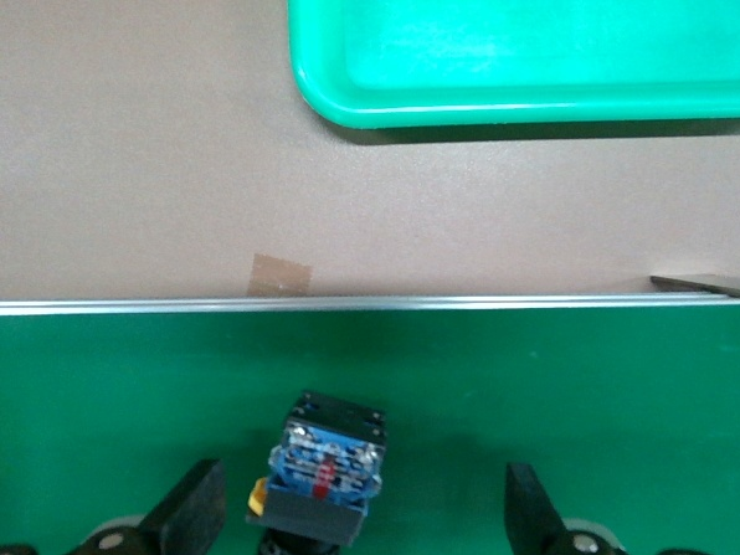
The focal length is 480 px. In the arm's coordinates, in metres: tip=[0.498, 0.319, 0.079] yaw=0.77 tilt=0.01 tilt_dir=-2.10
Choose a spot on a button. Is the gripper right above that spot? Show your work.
Button: pixel (320, 477)
Spot straight below the gripper: (368, 475)
Gap right in the image ≈ -0.012 m
Gap up in the image ≈ 0.010 m
Image right, in the arm's axes = (cos(yaw), sin(yaw)) = (cos(0.77), sin(0.77)) = (0.718, 0.696)
Image up, in the arm's axes = (-sin(yaw), cos(yaw)) = (-0.696, 0.718)
Move = gap right × image right + gap up × image up = -0.012 × (0.718, 0.696) + 0.010 × (-0.696, 0.718) = (-0.016, -0.001) m
Target = tip + move = (0.498, 0.319) + (-0.016, -0.001) = (0.482, 0.318) m
Distance to move = √((-0.016)² + (-0.001)²) = 0.016 m
Lined up (within 0.02 m)? 0.016 < 0.02, so yes
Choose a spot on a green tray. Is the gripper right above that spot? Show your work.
Green tray: pixel (534, 75)
Spot straight below the gripper: (368, 475)
Gap right in the image ≈ 0.077 m
Gap up in the image ≈ 0.157 m
Image right, in the arm's axes = (cos(yaw), sin(yaw)) = (cos(0.77), sin(0.77)) = (0.718, 0.696)
Image up, in the arm's axes = (-sin(yaw), cos(yaw)) = (-0.696, 0.718)
Move = gap right × image right + gap up × image up = 0.077 × (0.718, 0.696) + 0.157 × (-0.696, 0.718) = (-0.054, 0.166) m
Target = tip + move = (0.498, 0.319) + (-0.054, 0.166) = (0.444, 0.485) m
Distance to move = √((-0.054)² + 0.166²) = 0.175 m
Lined up (within 0.02 m)? 0.175 ≥ 0.02, so no
